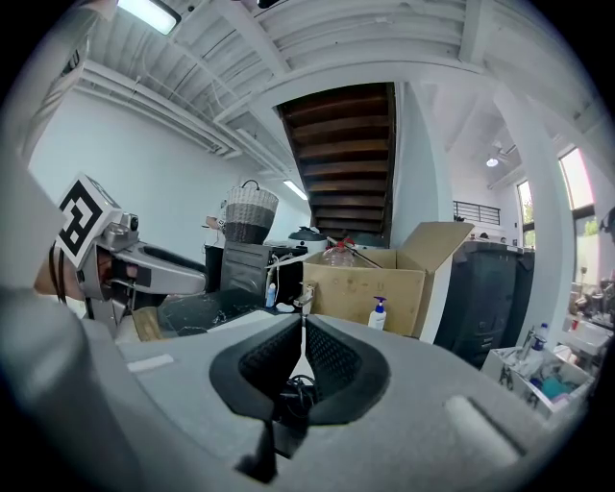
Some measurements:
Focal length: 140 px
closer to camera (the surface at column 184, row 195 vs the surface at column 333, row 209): surface at column 184, row 195
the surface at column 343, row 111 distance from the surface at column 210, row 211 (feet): 8
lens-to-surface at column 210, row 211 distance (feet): 7
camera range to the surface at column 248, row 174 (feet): 9
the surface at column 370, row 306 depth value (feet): 2
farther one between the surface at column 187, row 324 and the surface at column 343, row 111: surface at column 343, row 111
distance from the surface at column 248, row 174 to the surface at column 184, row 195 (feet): 4
